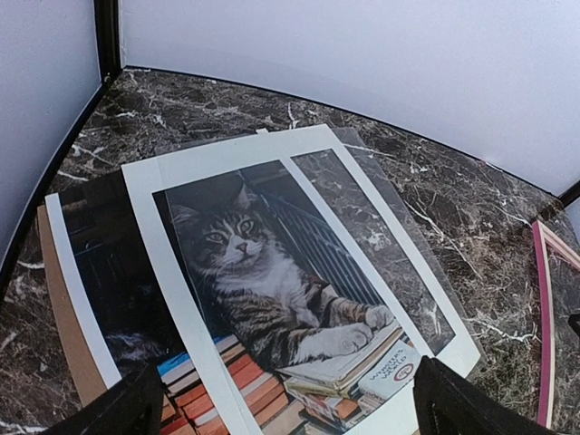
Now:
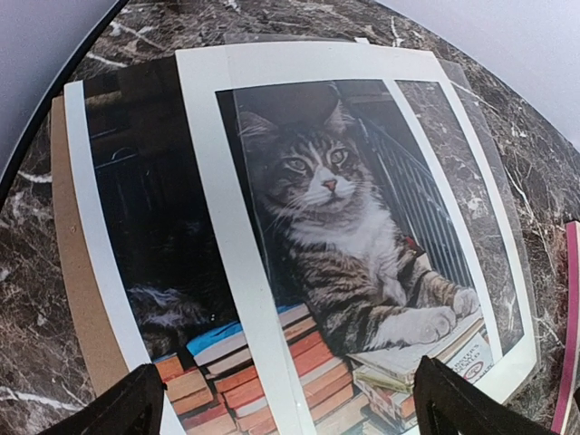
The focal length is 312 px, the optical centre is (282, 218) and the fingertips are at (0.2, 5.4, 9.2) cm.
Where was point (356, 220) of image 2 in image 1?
[265, 269]
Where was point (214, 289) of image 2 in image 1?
[166, 330]
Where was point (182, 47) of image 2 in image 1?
[126, 162]
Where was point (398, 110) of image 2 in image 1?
[294, 180]
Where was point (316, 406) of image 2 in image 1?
[259, 413]
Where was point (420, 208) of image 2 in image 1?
[319, 252]
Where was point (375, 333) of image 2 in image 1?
[296, 350]
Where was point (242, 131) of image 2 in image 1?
[173, 219]
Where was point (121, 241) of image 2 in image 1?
[98, 304]
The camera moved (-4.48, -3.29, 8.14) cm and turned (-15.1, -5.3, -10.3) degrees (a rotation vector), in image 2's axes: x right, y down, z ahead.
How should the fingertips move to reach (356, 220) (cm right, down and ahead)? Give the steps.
Same point in image 1: (265, 269)
Lens distortion: small
Without the rotation = (265, 269) rotated by (15.1, 5.3, 10.3) degrees = (293, 185)
Disparity in x = 293 − 356 = -63 px
Pixels from centre = 293 − 282 = 11 px
Depth = (focal length × move right − pixels from centre × move ahead) / disparity = (312 × (-4.48) − 11 × 8.14) / (-63) = (-1397.76 − 89.54) / (-63) = -1487.3 / (-63) = 23.6 cm
Right of the camera ≈ 5.8 cm
Down from the camera ≈ 0.2 cm
Offset = (right, down, depth) − fingertips = (5.8, 0.2, 23.6) − (0.2, 5.4, 9.2) = (5.6, -5.2, 14.4) cm
Would the fingertips close on that exact spot? no
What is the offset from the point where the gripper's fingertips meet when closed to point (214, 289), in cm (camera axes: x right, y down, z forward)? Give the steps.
Same point in image 1: (166, 330)
Lens distortion: too large to triangulate
Estimated depth ≈ 19.2 cm
Right of the camera ≈ -4.3 cm
Down from the camera ≈ 4.5 cm
Offset = (right, down, depth) − fingertips = (-4.3, 4.5, 19.2) − (0.2, 5.4, 9.2) = (-4.5, -0.9, 10.0) cm
Would the fingertips close on that exact spot? no
